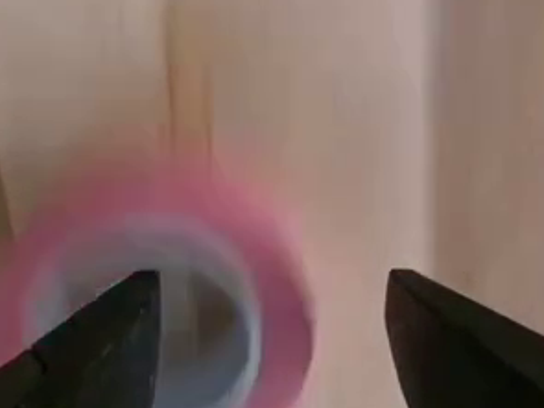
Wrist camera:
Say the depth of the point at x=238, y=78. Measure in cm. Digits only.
11.0
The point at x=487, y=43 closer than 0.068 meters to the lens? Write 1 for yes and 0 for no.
0
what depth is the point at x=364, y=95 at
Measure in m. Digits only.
0.115
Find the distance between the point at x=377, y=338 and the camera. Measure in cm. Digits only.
13.4
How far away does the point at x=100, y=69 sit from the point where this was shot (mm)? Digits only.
106
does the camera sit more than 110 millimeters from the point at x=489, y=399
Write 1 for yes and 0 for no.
0
